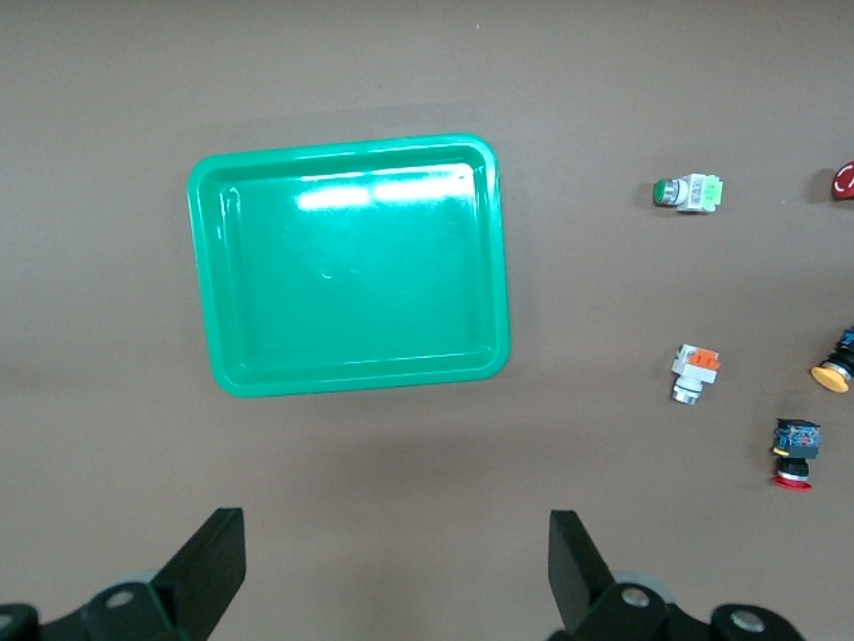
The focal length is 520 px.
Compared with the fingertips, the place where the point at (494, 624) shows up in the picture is lower.
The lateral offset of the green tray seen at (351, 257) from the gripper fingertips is 8.0 centimeters left.
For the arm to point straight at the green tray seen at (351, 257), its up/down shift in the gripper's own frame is 10.3 centimeters up.
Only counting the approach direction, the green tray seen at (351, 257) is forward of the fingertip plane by 43.0 centimeters.
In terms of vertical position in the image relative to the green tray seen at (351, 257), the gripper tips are further down.
